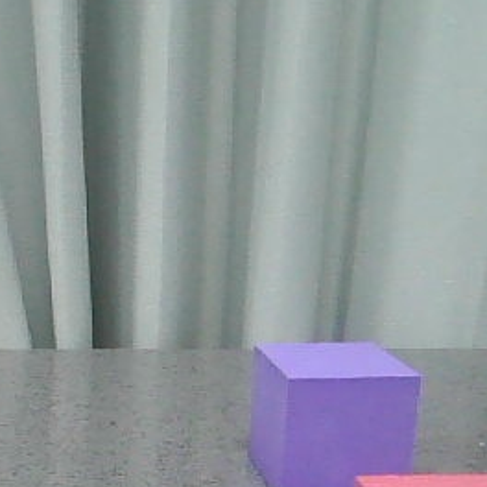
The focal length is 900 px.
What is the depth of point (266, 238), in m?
0.649
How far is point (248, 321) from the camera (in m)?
0.675
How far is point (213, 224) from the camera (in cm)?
66.2
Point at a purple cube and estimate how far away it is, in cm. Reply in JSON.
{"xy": [334, 412], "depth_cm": 39.5}
